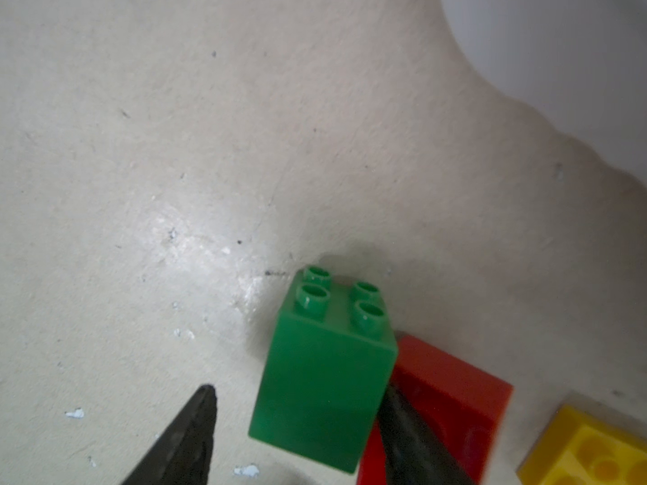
<question>Work out how far the red brick at x=446, y=402 is from the camera's viewpoint.
(A) 9.0 cm
(B) 17.8 cm
(C) 4.5 cm</question>
<answer>A</answer>
<question>The square green brick at x=322, y=374 — depth?
(A) 2.8 cm
(B) 8.4 cm
(C) 4.8 cm
(D) 1.6 cm</question>
<answer>B</answer>
<question>How far away does the spot at x=412, y=452 sit from the point where this was shot?
(A) 1.8 cm
(B) 14.7 cm
(C) 3.6 cm
(D) 7.3 cm</question>
<answer>D</answer>
<question>What depth does the camera see the spot at x=252, y=21 at?
(A) 5.0 cm
(B) 2.6 cm
(C) 9.6 cm</question>
<answer>C</answer>
<question>what is distance of the spot at x=592, y=22 to the camera
(A) 15.8 cm
(B) 8.7 cm</question>
<answer>B</answer>
<question>Could you work out the distance between the spot at x=181, y=232 and the spot at x=592, y=22?
(A) 13.9 cm
(B) 6.9 cm</question>
<answer>A</answer>
<question>5 cm — is the spot at x=118, y=84 closer than that to the camera?
(A) Yes
(B) No</question>
<answer>B</answer>
